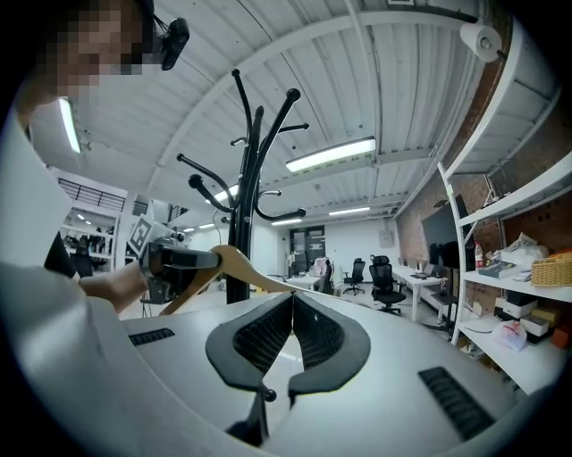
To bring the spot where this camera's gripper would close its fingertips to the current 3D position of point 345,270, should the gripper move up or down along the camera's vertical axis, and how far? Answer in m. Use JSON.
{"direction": "down", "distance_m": 1.456}

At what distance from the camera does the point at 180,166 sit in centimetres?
205.1

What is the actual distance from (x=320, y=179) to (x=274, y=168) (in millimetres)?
954

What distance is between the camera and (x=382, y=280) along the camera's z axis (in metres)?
2.25

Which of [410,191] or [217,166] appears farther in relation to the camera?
[410,191]

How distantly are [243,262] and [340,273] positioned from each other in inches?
112.19

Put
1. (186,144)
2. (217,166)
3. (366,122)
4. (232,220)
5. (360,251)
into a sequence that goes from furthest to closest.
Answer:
(360,251) > (217,166) > (186,144) > (366,122) > (232,220)

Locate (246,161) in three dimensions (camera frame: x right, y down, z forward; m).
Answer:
(-0.108, -0.164, 0.300)

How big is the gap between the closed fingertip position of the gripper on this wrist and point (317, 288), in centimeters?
286.0

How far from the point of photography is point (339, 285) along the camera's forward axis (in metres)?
2.56

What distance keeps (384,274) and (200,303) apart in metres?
4.28

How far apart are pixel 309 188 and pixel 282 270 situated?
2.97 meters

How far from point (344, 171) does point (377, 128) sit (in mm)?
910

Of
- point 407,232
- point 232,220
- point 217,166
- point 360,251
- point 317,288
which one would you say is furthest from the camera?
point 360,251

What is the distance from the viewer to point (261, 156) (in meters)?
0.23

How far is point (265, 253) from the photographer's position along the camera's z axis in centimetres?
462.8

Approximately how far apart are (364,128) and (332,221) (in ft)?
12.10

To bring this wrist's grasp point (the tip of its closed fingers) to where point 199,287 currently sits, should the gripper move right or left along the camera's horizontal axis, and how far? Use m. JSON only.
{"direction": "left", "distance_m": 0.149}

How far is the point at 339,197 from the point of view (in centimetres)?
374.9

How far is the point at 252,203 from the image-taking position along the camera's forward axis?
27.5cm

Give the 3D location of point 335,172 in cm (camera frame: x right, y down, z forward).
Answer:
(80.9, -100.5, 226.5)

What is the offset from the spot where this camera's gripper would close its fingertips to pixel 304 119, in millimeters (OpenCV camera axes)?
(178, -1424, 1309)

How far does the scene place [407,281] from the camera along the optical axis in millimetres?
1808

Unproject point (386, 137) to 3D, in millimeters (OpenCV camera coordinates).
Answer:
(1427, -1364, 1528)

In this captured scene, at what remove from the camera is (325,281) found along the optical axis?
2664 mm

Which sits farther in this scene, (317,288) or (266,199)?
(266,199)

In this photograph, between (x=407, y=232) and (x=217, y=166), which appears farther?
(x=407, y=232)
